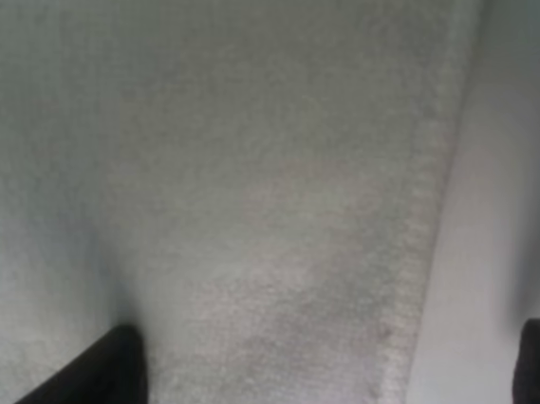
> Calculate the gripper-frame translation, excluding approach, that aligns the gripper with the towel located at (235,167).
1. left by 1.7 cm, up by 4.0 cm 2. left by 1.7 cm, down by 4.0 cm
1
